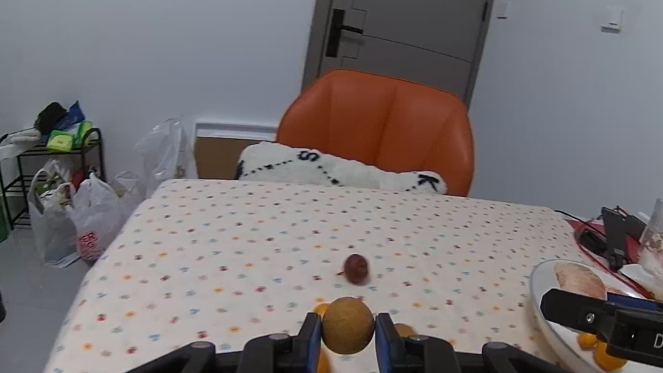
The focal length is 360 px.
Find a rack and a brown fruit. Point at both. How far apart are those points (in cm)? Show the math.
Rack: at (91, 140), depth ≈ 129.9 cm
Brown fruit: at (347, 324), depth ≈ 14.4 cm
Offset across the image ≈ 130.4 cm
Depth offset = 129.9 − 14.4 = 115.5 cm
Total distance = √(offset across the image² + depth offset²) = √(130.4² + 115.5²) = 174.2 cm
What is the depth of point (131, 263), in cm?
28.8
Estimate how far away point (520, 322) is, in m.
0.315
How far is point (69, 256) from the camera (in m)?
1.216
